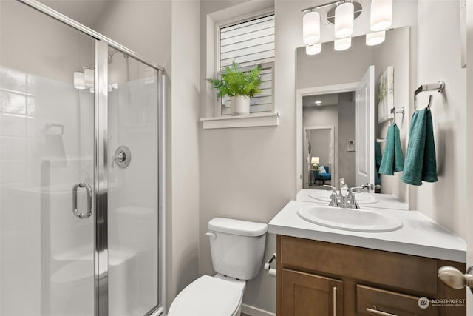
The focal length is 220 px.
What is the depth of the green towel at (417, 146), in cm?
103.8
